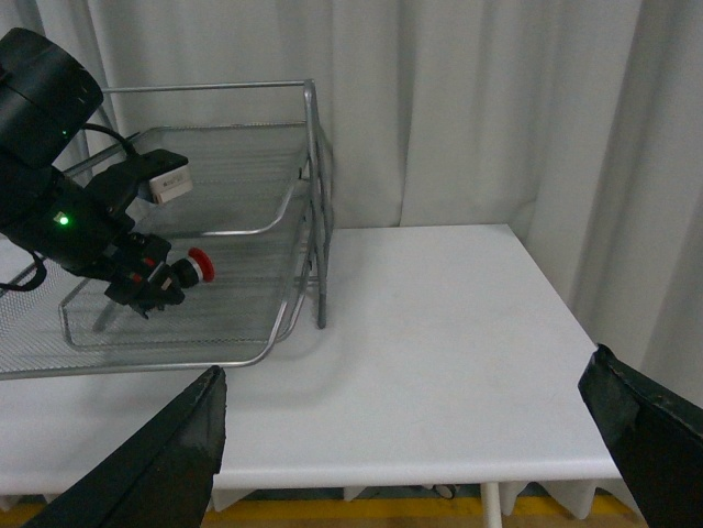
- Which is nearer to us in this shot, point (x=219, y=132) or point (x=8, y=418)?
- point (x=8, y=418)
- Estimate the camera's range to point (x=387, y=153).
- 26.6 inches
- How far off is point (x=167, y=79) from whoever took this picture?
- 23.9 inches
